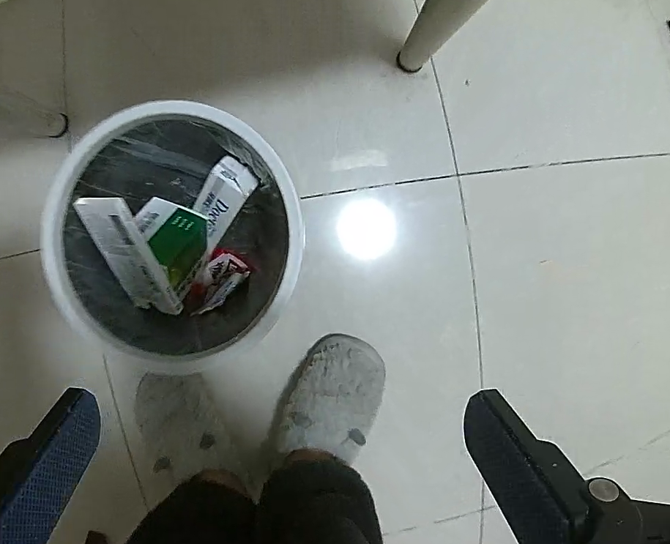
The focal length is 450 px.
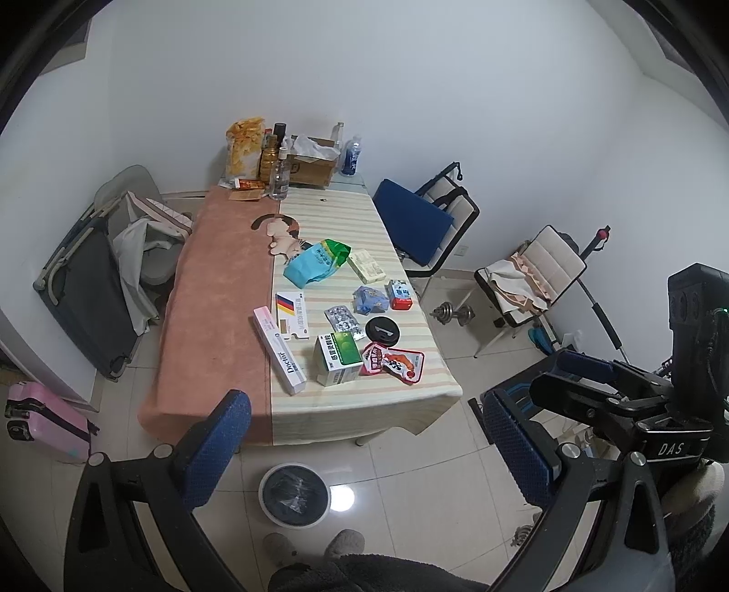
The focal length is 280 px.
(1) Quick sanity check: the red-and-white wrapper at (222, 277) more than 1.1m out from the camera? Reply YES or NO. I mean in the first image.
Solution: NO
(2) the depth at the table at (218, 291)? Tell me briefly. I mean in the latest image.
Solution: 0.605m or so.
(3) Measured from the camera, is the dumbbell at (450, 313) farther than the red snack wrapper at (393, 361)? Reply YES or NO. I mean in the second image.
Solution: YES
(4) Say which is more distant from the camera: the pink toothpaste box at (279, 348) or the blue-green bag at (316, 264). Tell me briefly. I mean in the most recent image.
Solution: The farther one is the blue-green bag.
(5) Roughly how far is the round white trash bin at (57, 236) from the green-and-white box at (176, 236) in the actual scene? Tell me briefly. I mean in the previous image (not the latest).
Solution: That's roughly 0.126m.
